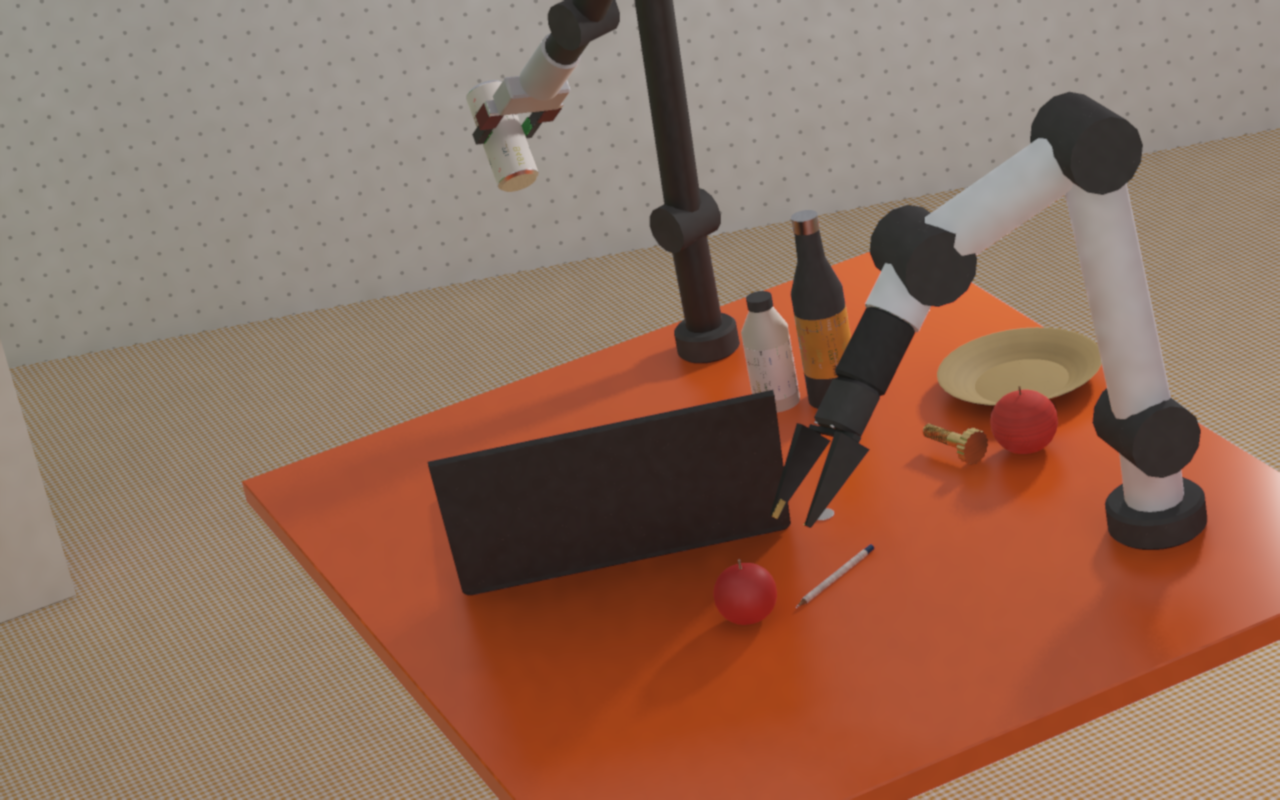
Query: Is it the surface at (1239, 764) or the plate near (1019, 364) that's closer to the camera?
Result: the plate near (1019, 364)
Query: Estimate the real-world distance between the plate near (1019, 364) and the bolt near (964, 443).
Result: roughly 23 centimetres
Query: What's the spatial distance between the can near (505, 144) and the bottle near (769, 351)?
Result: roughly 50 centimetres
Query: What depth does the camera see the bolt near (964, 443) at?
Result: roughly 341 centimetres
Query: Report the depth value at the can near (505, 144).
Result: roughly 388 centimetres
